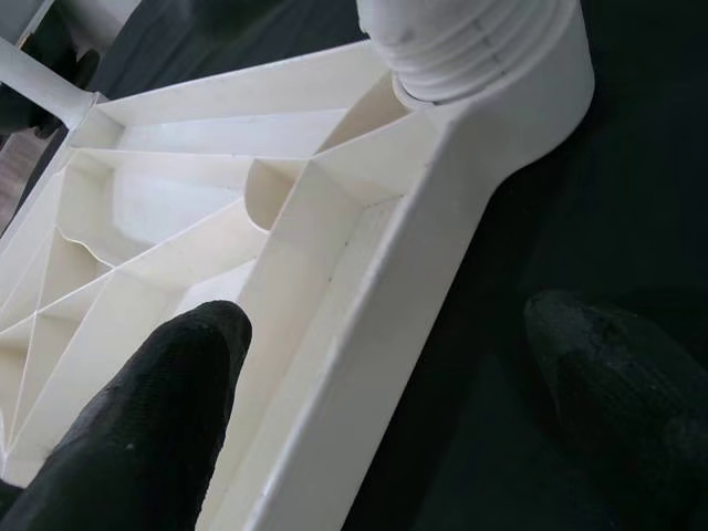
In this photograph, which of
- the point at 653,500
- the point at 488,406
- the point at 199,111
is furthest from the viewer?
the point at 199,111

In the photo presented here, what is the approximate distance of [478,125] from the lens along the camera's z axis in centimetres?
13.4

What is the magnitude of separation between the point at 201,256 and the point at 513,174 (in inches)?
5.71

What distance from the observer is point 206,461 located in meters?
0.07

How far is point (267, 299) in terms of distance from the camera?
0.16 meters

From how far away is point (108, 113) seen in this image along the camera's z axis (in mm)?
410

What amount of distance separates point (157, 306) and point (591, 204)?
20.6 cm

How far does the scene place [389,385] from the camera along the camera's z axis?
0.438 feet

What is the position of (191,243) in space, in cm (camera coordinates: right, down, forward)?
(-7.7, -0.9, 21.2)

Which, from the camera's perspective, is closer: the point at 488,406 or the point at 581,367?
the point at 581,367

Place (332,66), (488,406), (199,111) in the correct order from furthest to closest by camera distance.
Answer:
1. (199,111)
2. (332,66)
3. (488,406)

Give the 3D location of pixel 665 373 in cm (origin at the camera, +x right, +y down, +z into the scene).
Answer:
(4.4, 1.6, 6.3)

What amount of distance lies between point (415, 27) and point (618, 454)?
105mm

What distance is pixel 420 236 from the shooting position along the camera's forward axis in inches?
5.09

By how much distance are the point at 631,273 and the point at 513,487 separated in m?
0.07

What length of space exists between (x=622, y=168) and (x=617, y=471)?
0.10 meters

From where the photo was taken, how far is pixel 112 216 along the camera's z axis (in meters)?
0.32

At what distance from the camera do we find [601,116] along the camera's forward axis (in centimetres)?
15.2

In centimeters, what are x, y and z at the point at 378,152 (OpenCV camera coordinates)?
(0.8, -3.8, 15.5)

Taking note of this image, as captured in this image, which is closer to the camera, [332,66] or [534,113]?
[534,113]

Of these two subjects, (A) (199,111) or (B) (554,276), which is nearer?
(B) (554,276)

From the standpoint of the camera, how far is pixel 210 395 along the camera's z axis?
0.07 meters

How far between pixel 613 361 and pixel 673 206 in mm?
81
